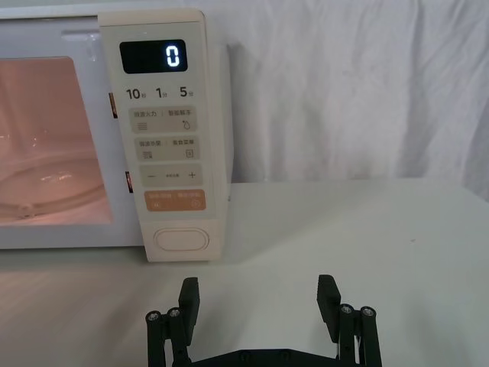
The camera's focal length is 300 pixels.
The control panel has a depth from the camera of 262 mm.
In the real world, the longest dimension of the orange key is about 58 mm.
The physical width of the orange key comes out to 22 mm.
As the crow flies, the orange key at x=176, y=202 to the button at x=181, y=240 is 44 mm.
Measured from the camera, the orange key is 292 mm away.
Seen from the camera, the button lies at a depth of 310 mm.
